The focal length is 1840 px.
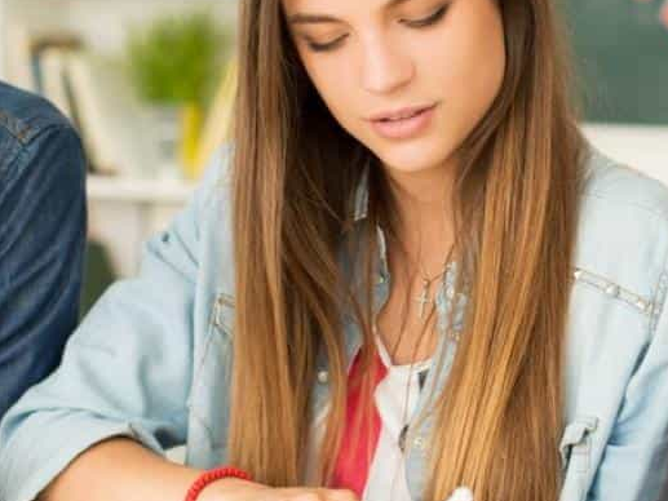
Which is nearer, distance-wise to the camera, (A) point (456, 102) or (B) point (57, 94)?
(A) point (456, 102)

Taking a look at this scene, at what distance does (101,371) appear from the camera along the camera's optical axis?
173 cm

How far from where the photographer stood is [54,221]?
6.41 feet

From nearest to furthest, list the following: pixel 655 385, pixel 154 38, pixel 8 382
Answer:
1. pixel 655 385
2. pixel 8 382
3. pixel 154 38

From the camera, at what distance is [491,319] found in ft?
5.35

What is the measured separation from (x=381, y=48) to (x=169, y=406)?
0.41 meters

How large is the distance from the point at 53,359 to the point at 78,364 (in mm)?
198

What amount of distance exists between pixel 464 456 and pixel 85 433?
336 mm

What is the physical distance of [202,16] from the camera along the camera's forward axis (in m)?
4.23

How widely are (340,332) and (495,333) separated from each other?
177 millimetres

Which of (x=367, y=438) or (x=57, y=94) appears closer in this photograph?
(x=367, y=438)

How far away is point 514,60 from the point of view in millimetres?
1671

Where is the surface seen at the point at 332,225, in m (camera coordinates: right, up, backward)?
(0.00, 0.02, -1.79)

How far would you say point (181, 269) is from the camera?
1.79 m

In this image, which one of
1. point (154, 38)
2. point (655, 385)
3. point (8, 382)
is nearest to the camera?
point (655, 385)

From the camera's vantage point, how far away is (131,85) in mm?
4344

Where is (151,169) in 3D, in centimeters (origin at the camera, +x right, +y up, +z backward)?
(-43, 19, -438)

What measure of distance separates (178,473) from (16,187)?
0.49m

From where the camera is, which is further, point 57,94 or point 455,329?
point 57,94

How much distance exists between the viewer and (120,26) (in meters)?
4.51

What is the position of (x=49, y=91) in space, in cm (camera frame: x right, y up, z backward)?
(-66, 37, -432)

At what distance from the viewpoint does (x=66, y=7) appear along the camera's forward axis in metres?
4.52

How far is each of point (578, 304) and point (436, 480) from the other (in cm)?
20
